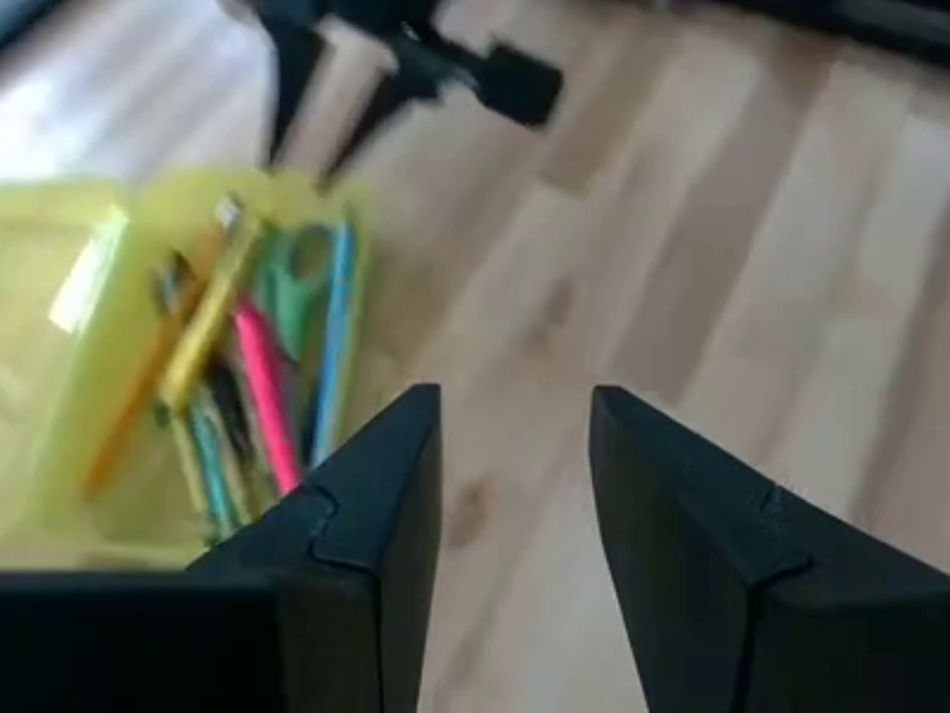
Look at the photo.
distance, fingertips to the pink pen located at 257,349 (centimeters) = 31.6
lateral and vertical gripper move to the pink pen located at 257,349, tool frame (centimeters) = left 11.6, down 11.1
